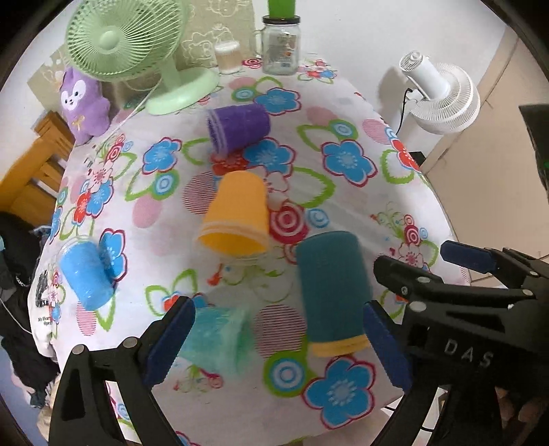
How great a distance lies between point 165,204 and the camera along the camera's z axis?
0.840 feet

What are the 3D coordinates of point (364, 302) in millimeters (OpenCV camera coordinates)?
(76, 54, 164)

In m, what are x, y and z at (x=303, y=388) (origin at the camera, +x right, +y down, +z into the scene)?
(0.029, 0.161, 0.185)

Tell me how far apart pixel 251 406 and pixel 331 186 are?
11.13 inches

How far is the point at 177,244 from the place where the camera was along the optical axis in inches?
9.39

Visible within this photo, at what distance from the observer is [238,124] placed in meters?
0.229

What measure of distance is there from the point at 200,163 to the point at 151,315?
0.214 meters

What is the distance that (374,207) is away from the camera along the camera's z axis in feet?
0.816

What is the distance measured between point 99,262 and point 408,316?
1.050 ft

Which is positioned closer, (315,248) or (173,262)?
(315,248)

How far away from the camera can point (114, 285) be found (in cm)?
22.2

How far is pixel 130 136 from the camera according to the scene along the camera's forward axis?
31.1cm

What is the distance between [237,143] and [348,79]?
566mm

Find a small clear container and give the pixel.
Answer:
(227, 56)

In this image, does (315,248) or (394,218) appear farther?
(394,218)

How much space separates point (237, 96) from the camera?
1.072ft

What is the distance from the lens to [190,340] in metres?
0.149

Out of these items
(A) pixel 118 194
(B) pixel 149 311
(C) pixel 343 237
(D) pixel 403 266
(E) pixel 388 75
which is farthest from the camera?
(E) pixel 388 75
